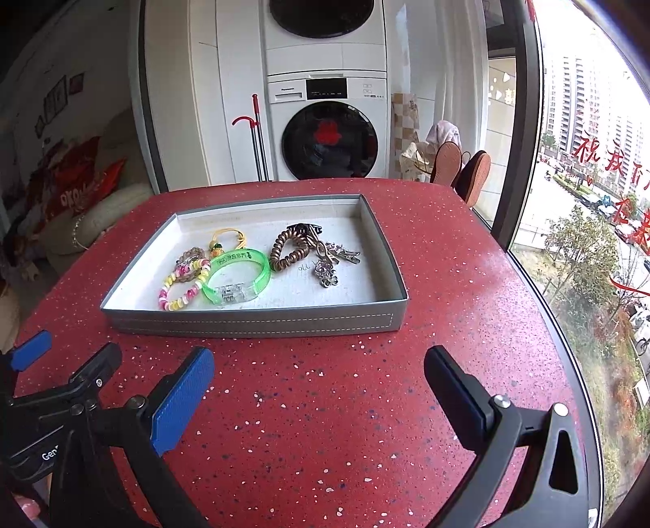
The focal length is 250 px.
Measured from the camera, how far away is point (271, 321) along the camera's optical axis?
185 millimetres

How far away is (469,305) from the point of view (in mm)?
213

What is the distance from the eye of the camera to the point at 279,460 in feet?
0.41

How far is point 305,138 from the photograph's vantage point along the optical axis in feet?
3.73

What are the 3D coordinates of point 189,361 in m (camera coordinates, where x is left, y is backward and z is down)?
(0.054, -0.091, 0.035)

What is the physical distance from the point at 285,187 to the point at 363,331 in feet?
1.23

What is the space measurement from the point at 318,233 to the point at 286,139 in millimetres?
1086

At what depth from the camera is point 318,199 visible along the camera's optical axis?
34.0 cm

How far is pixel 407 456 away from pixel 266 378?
114mm

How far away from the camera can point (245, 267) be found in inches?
10.60

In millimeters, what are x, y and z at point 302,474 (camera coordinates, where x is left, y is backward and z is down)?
(10, -117, 120)

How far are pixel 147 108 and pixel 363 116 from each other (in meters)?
1.08

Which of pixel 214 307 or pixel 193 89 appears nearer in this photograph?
pixel 214 307

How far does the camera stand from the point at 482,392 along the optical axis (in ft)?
0.22

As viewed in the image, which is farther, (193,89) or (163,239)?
(193,89)

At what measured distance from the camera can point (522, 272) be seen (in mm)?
781

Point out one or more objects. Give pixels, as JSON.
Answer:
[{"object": "window", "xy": [590, 182]}]

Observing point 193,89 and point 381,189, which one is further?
point 193,89
